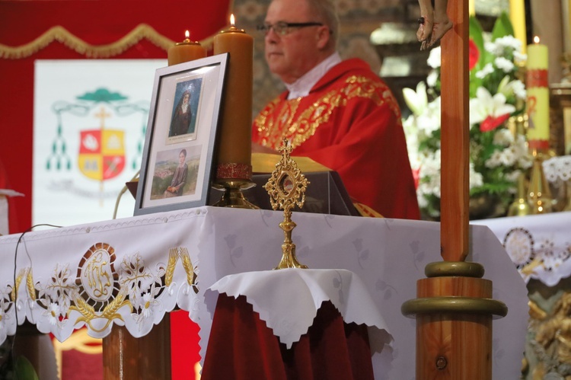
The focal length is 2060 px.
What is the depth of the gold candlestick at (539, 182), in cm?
820.3
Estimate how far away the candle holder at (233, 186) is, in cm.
435.9
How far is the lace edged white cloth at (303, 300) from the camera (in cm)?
375.6
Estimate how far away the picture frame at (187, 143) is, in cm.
444.5
